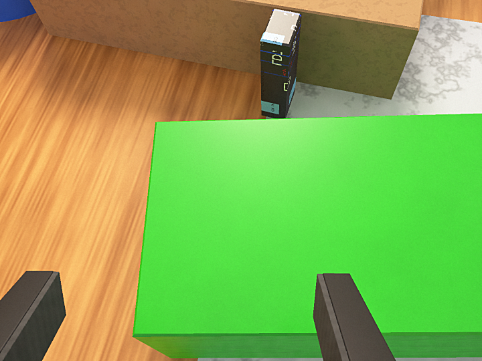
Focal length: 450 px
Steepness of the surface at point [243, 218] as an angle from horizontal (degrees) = 0 degrees
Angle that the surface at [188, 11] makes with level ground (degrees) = 90 degrees
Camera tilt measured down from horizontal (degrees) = 63 degrees
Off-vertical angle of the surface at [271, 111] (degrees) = 0 degrees
